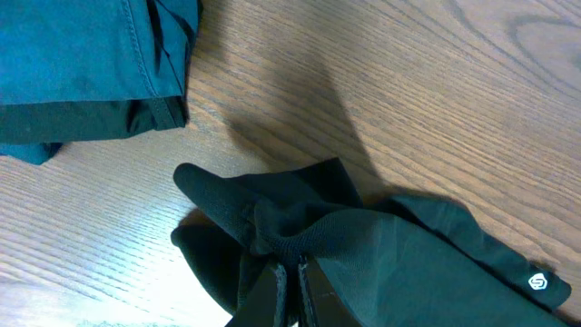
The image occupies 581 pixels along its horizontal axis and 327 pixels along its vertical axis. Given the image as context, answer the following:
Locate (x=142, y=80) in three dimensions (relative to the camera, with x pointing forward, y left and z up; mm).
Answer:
(189, 97, 54)

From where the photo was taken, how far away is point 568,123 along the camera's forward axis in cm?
36.1

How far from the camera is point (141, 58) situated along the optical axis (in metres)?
0.184

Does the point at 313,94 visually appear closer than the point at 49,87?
No

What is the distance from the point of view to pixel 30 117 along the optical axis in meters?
0.212

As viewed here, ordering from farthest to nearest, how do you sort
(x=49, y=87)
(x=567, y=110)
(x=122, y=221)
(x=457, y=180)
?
(x=567, y=110), (x=457, y=180), (x=122, y=221), (x=49, y=87)

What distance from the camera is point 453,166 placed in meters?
0.334

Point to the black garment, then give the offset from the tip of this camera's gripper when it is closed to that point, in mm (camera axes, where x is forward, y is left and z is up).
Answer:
[408, 264], offset (215, -124, -73)

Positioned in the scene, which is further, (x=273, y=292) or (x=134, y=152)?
(x=134, y=152)

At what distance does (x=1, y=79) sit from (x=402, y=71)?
33.5 centimetres

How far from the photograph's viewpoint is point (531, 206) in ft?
1.151

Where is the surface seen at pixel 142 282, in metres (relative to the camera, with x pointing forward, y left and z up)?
(0.278, 0.144, -0.112)

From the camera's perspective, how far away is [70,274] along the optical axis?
0.268 metres

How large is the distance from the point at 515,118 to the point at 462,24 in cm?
12.8

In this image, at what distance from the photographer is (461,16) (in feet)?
1.111

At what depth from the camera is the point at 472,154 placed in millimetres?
338

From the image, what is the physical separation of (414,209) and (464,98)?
0.469 ft

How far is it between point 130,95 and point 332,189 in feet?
0.645
